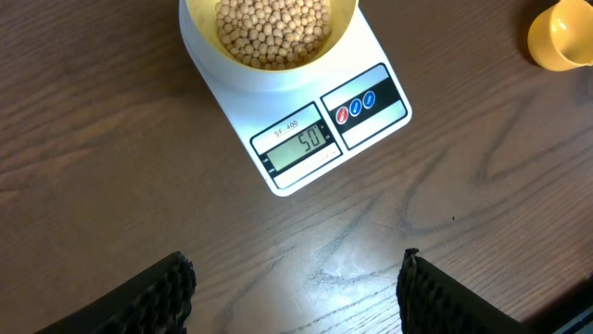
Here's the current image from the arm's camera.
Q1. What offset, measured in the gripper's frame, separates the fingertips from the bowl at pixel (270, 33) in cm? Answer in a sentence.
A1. Go 2.2 cm left, 6.3 cm up and 18.2 cm forward.

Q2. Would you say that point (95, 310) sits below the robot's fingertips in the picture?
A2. Yes.

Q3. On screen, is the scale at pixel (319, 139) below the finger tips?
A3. No.

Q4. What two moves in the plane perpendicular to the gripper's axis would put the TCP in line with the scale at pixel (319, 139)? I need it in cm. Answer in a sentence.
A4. To center the scale at pixel (319, 139) on the tool axis, the gripper moves 1.9 cm right and 2.5 cm down.

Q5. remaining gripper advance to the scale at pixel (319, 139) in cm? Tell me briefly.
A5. Approx. 18.4 cm.

